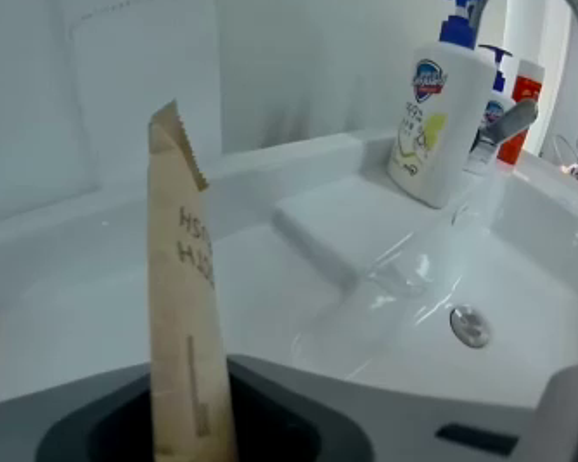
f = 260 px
Question: Which of pixel (142, 35) and pixel (312, 125) is the camera farther from?
Answer: pixel (312, 125)

Question: Of the two, pixel (224, 168) and pixel (307, 386), which is closest to the camera?
Answer: pixel (307, 386)

Question: Along the viewing direction, how far away is pixel (122, 198)? (Unit: centimetres) Number only.
Answer: 14.5

Question: Please report the distance between the lens and pixel (386, 250). (Unit: centimetres) Number only.
Answer: 21.5

Question: How far is pixel (61, 371) from where the picture was taken? (Unit: centimetres) Number only.
Answer: 9.5

